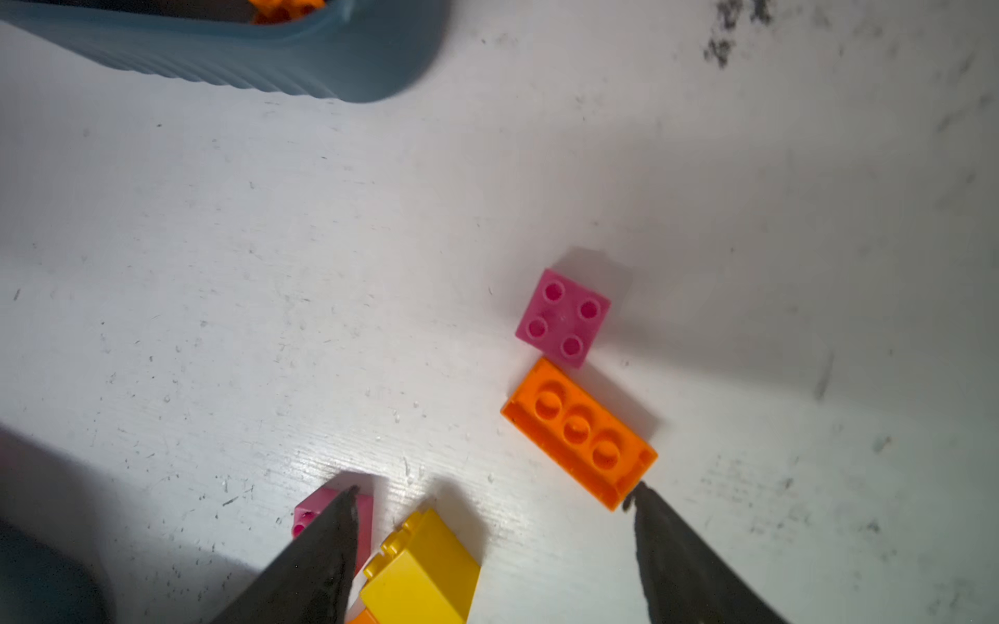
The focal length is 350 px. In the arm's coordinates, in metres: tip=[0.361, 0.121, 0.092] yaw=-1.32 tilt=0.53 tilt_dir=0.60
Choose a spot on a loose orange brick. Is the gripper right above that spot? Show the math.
Loose orange brick: pixel (578, 432)
Spot straight below the gripper: (522, 429)
Offset right in the image ≈ 0.025 m
Offset up in the image ≈ -0.002 m
Image right, in the arm's axes = (cos(yaw), sin(yaw)) = (cos(-1.32), sin(-1.32)) = (0.248, -0.969)
Image up, in the arm's axes = (-sin(yaw), cos(yaw)) = (0.969, 0.248)
Move = offset right * image right + offset up * image up = 0.025 * (0.248, -0.969) + (-0.002) * (0.969, 0.248) = (0.004, -0.025) m
New position = tip + move = (0.361, 0.121) + (0.004, -0.025) = (0.365, 0.096) m
Length of the move = sqrt(0.004^2 + (-0.025)^2) = 0.025 m
Lined up (within 0.02 m)? 0.025 >= 0.02, so no
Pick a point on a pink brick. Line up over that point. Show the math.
Pink brick: pixel (562, 317)
Spot straight below the gripper: (522, 429)
Offset right in the image ≈ 0.018 m
Offset up in the image ≈ 0.047 m
Image right, in the arm's axes = (cos(yaw), sin(yaw)) = (cos(-1.32), sin(-1.32)) = (0.248, -0.969)
Image up, in the arm's axes = (-sin(yaw), cos(yaw)) = (0.969, 0.248)
Move = offset right * image right + offset up * image up = 0.018 * (0.248, -0.969) + 0.047 * (0.969, 0.248) = (0.050, -0.006) m
New position = tip + move = (0.361, 0.121) + (0.050, -0.006) = (0.411, 0.115) m
Length of the move = sqrt(0.050^2 + (-0.006)^2) = 0.050 m
Lined up to begin with (within 0.02 m)? 0.050 >= 0.02, so no
